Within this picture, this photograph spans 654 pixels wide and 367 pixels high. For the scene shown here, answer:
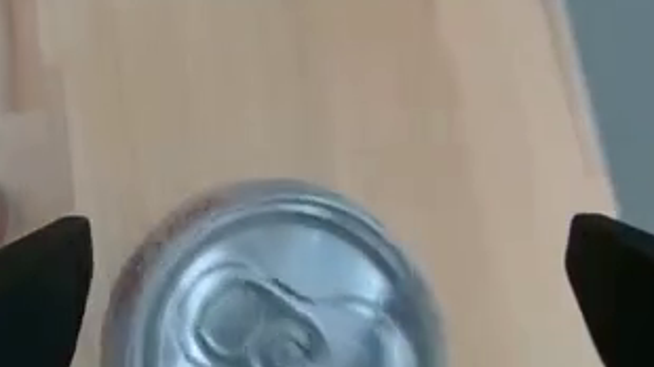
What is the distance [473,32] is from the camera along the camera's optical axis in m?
0.277

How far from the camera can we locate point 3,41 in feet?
1.241

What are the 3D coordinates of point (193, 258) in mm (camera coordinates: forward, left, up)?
(123, 24, -13)

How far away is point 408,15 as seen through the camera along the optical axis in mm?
272

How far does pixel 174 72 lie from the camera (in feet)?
0.815

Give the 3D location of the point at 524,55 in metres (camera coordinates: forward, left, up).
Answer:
(0.280, -0.079, 0.052)

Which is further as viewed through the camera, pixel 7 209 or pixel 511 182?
pixel 7 209

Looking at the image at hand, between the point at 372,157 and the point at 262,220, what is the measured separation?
0.450 ft

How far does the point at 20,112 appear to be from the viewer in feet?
1.227

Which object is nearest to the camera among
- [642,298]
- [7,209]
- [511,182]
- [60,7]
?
[642,298]

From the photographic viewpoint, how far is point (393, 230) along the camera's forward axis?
0.840 ft

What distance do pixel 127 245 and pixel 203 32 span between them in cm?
8.3

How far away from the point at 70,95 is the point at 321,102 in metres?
0.092

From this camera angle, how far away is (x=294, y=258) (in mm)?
126

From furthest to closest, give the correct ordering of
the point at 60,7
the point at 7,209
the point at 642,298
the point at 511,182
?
the point at 7,209, the point at 511,182, the point at 60,7, the point at 642,298

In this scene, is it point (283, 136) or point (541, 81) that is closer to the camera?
point (283, 136)

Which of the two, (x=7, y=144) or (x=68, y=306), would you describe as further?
(x=7, y=144)

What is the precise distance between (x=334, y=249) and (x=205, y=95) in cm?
13.8

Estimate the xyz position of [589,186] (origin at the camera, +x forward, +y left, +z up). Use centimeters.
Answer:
(27.6, -10.1, -0.1)

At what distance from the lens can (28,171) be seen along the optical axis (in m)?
0.370

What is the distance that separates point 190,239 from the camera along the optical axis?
12.3 cm

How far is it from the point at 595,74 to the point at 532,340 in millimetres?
1285

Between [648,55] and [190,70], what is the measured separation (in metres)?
1.423
